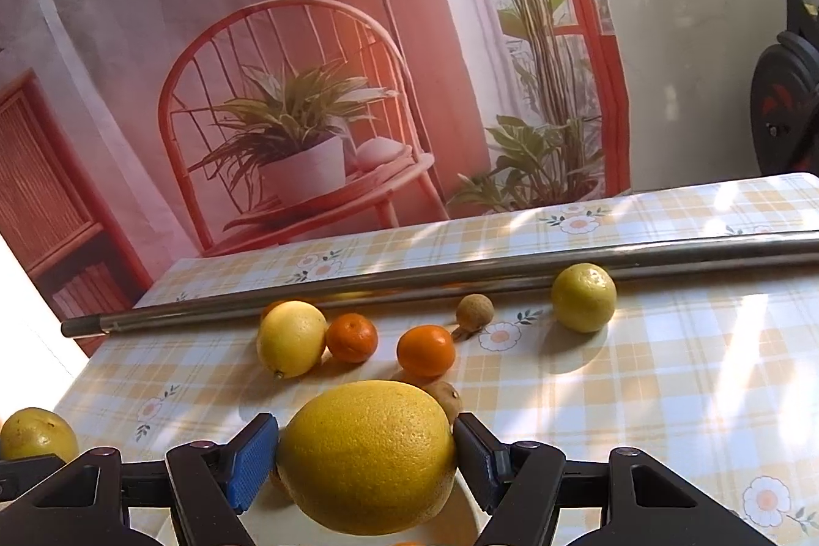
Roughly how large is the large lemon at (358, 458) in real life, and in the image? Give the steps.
Real size: about 4.8 cm
Endpoints: (277, 458), (455, 458)
Size in pixels = 455 - 277 = 178 px
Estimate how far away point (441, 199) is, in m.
0.815
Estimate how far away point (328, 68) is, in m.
0.631
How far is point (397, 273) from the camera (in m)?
0.378
